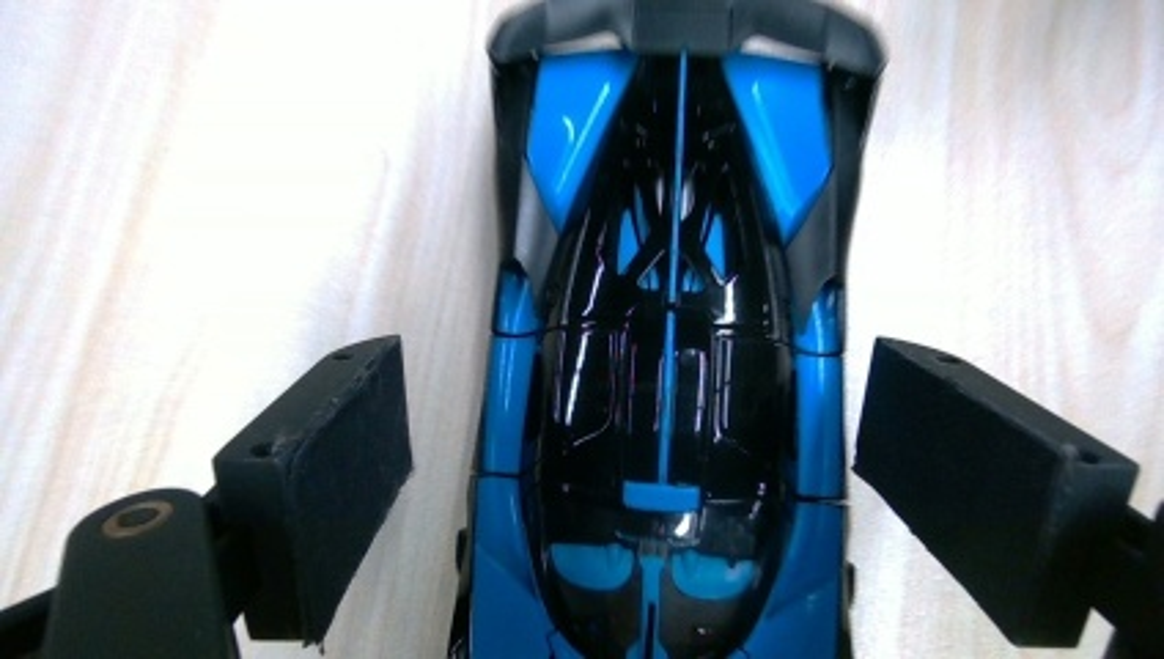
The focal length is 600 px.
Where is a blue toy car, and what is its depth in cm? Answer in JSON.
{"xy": [652, 542], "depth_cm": 9.6}
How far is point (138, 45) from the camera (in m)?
0.146
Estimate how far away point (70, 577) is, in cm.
5.3
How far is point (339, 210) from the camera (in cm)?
13.6
